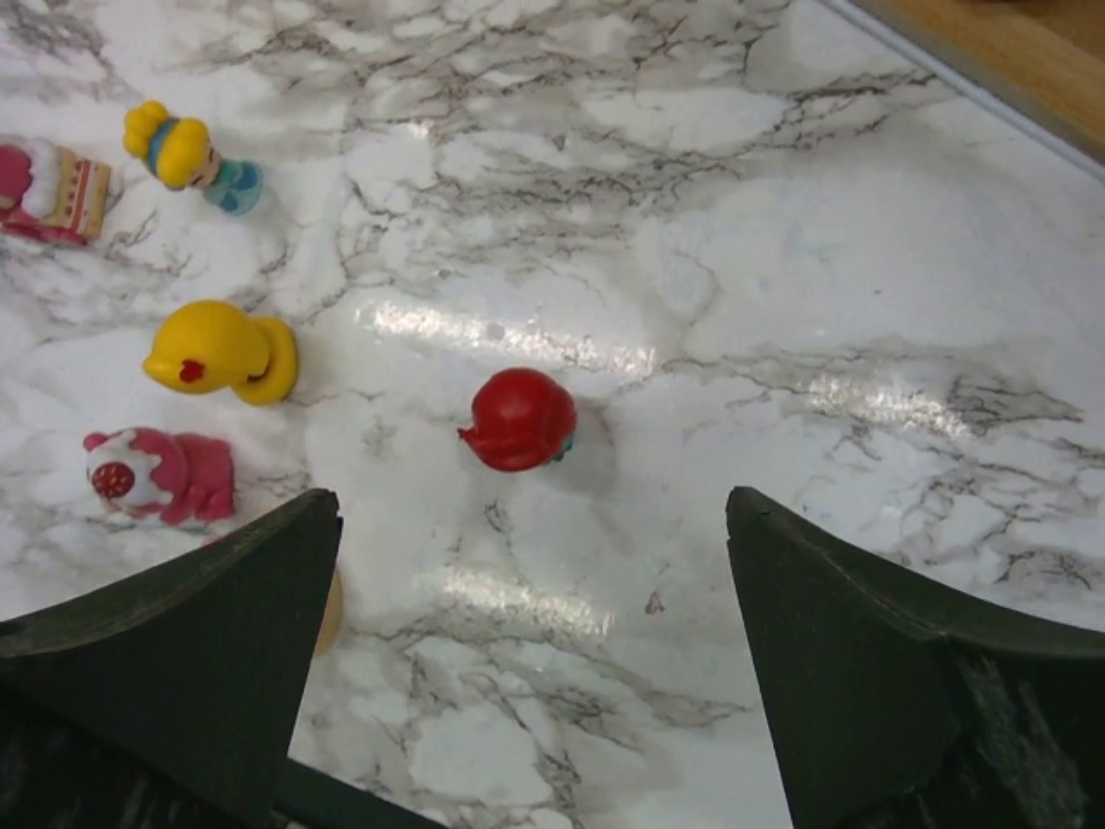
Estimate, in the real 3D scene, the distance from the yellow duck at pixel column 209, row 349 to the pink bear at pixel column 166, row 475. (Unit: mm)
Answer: ~54 millimeters
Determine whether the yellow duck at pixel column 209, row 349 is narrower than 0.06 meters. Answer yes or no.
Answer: yes
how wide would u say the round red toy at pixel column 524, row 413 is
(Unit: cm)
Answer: ~3.5 centimeters
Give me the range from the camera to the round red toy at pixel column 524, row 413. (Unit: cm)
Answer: ~21.7 centimeters
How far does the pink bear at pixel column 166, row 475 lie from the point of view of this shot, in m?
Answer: ~0.260 meters
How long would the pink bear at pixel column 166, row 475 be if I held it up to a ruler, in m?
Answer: ~0.058 meters
